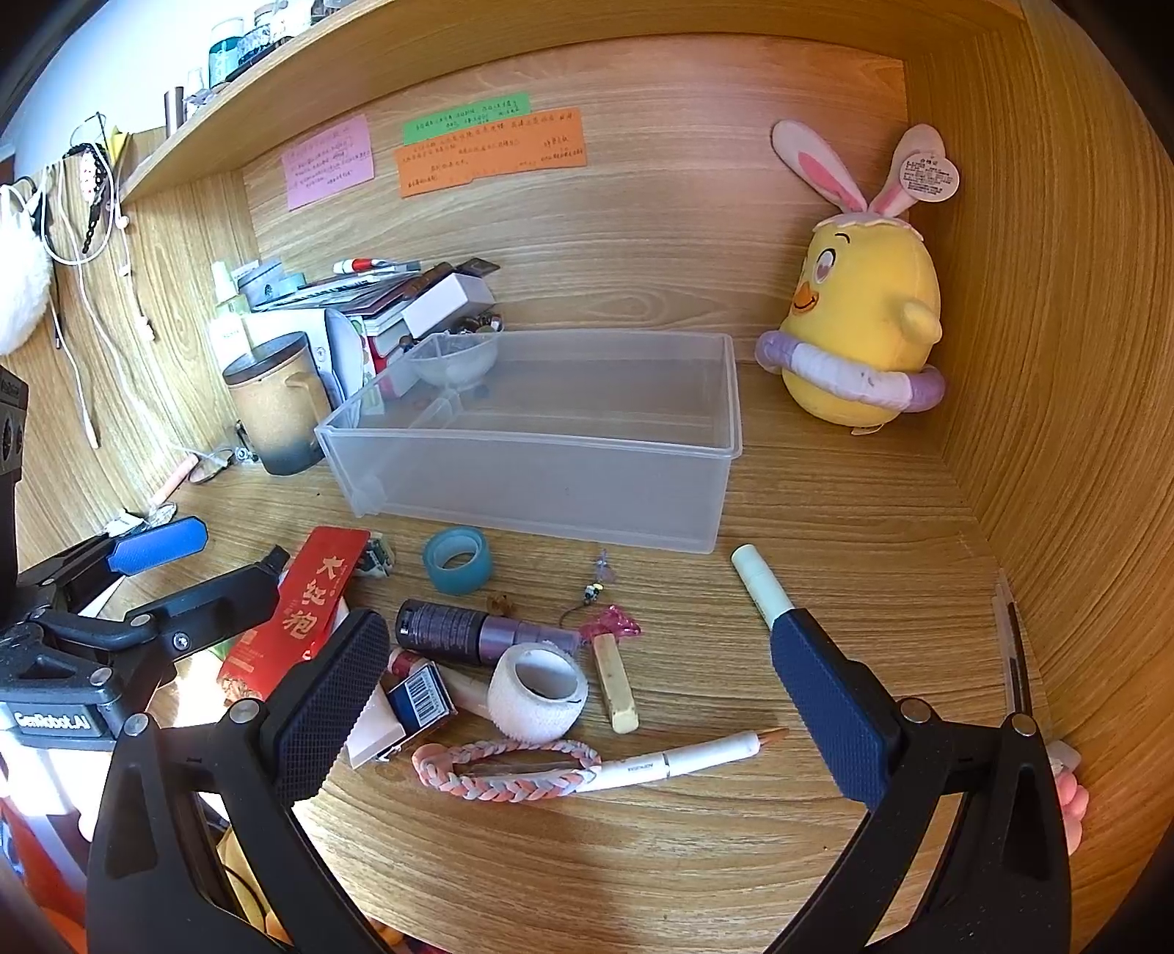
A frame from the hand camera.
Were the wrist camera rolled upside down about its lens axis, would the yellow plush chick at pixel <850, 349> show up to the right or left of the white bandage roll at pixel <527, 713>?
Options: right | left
left
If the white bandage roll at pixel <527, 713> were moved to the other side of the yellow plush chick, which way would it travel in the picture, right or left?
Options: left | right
right
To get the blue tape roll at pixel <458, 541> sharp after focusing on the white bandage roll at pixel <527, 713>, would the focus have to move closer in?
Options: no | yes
no
